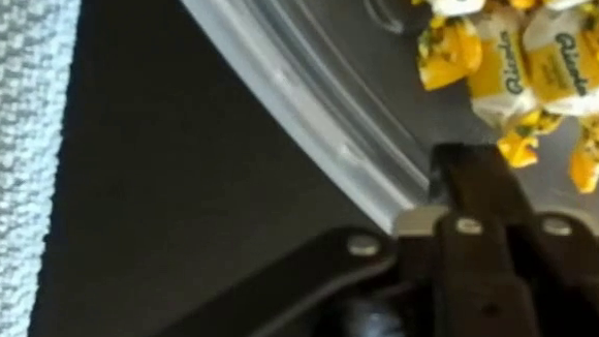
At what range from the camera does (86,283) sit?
0.679 ft

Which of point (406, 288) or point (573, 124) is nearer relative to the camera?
point (406, 288)

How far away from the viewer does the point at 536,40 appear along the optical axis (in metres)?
0.158

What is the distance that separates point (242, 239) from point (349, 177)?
0.113ft

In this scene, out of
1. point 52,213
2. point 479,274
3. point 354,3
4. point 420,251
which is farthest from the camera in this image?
point 52,213

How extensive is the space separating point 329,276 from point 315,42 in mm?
81

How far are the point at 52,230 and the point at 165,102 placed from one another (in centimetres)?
4.6

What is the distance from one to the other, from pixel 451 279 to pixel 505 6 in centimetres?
8.0

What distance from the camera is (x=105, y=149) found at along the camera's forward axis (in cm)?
19.2

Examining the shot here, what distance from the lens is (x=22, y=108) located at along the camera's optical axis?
184 millimetres

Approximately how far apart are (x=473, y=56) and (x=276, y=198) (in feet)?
0.207

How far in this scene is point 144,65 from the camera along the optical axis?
0.184 m

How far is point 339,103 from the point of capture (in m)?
0.184

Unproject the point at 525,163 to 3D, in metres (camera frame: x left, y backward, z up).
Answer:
(-0.053, -0.176, 0.001)

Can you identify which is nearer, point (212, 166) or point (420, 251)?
point (420, 251)

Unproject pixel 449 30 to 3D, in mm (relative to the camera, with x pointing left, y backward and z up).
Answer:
(-33, -165, 31)

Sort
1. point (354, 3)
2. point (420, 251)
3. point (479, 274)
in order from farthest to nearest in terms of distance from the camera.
point (354, 3)
point (420, 251)
point (479, 274)

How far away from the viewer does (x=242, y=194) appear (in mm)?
196

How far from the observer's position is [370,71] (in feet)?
0.598

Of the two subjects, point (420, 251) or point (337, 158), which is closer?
point (420, 251)

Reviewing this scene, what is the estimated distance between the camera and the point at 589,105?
159mm

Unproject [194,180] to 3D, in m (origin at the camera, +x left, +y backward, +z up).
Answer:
(0.026, -0.195, -0.003)

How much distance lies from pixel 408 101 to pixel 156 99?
62 mm
